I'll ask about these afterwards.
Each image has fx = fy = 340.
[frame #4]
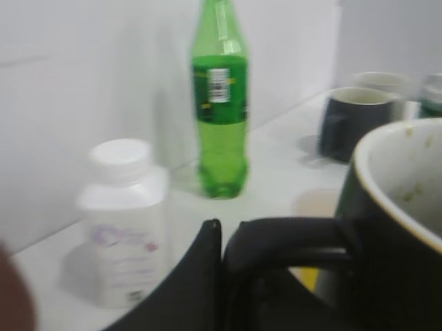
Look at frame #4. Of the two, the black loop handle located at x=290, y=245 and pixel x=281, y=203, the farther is pixel x=281, y=203.
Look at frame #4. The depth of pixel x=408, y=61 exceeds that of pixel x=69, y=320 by 16.9 in.
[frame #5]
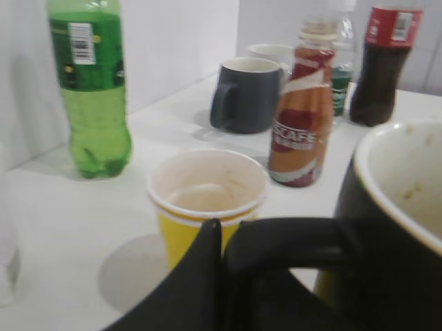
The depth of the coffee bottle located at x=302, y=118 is 12.2 in.
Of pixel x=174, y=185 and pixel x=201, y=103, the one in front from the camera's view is pixel x=174, y=185.
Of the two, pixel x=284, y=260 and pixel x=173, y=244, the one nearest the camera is pixel x=284, y=260.
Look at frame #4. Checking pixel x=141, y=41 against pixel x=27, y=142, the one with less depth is pixel x=27, y=142.
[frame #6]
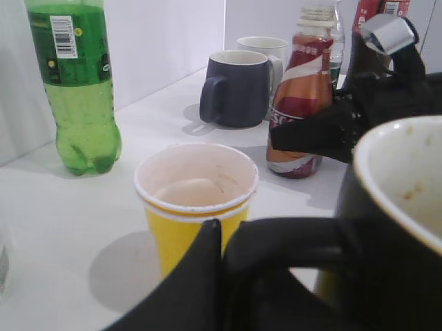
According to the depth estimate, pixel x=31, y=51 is 13.9 in from the camera.
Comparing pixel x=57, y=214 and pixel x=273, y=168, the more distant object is pixel x=273, y=168.
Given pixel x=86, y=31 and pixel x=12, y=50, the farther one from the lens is pixel x=12, y=50.
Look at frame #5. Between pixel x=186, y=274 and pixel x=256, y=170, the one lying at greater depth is pixel x=256, y=170.
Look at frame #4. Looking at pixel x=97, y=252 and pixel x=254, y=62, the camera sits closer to pixel x=97, y=252.
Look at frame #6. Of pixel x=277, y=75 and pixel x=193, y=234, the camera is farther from pixel x=277, y=75.
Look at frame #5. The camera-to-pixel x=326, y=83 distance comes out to 12.0 in.
